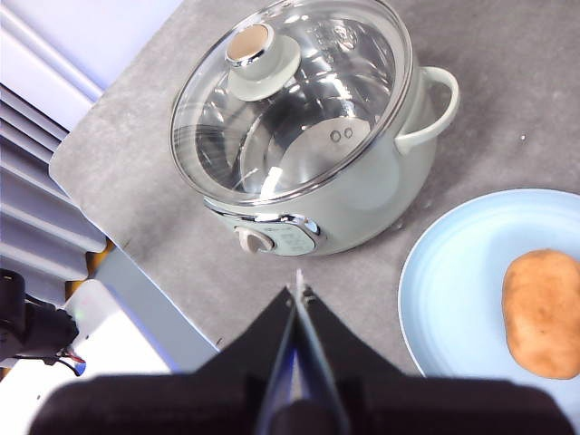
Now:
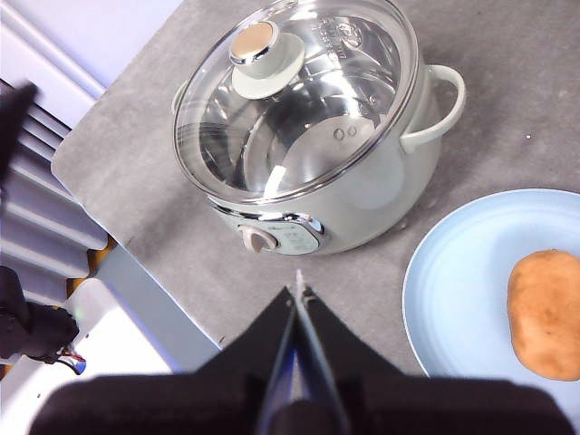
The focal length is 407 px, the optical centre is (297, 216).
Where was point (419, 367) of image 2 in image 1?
[414, 366]
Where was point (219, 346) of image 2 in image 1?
[217, 347]
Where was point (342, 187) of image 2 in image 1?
[337, 188]
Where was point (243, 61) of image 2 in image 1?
[238, 63]
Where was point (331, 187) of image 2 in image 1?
[326, 187]
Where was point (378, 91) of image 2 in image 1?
[373, 93]
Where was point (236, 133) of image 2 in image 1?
[233, 135]
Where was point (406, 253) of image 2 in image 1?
[402, 253]
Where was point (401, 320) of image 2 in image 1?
[397, 320]
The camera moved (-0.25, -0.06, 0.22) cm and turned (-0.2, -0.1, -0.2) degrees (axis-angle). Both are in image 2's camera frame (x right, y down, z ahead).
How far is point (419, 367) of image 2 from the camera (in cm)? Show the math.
Same point in image 1: (414, 366)
Lens distortion: small
Corrected for the turn = (414, 366) rotated by (0.2, 0.1, 0.2) degrees = (414, 365)
Disparity in x = 414 - 419 = -5 px, too small to triangulate
Depth ≈ 35.2 cm
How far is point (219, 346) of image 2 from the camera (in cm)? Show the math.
Same point in image 1: (217, 347)
Lens distortion: small
Corrected for the turn = (217, 347) rotated by (0.2, 0.1, 0.2) degrees = (217, 345)
Disparity in x = 217 - 219 = -2 px, too small to triangulate
Depth ≈ 44.4 cm
